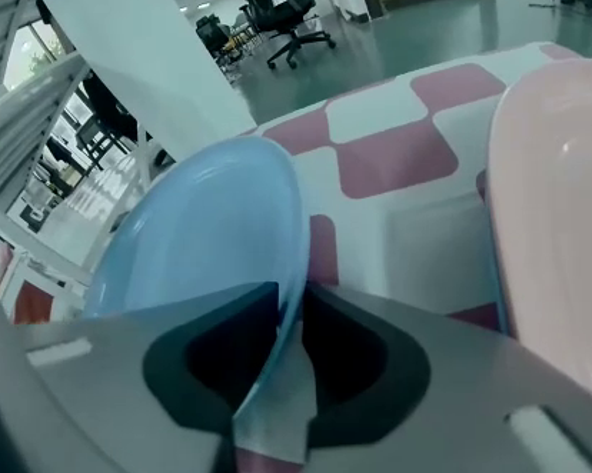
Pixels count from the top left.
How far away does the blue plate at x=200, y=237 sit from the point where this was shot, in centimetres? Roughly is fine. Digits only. 18
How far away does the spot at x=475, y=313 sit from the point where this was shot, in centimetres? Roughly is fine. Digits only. 9
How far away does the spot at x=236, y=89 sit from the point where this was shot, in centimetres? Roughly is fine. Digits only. 178
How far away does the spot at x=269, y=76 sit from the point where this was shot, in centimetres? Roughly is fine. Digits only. 155
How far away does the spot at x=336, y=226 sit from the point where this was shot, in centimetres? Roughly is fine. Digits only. 14
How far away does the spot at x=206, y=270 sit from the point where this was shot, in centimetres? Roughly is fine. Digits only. 17
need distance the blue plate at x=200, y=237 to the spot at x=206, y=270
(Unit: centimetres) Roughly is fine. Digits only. 3
